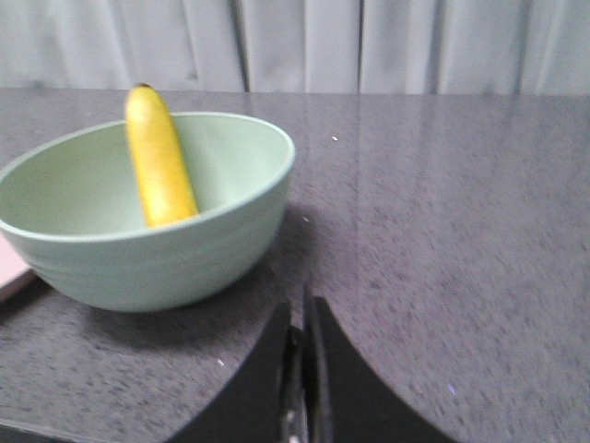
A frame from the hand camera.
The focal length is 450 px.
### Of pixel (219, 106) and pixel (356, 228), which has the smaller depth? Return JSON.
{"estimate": "pixel (356, 228)"}

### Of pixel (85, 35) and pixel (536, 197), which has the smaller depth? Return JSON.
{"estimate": "pixel (536, 197)"}

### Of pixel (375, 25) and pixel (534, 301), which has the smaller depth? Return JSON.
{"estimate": "pixel (534, 301)"}

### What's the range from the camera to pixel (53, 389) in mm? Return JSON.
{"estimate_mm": 268}

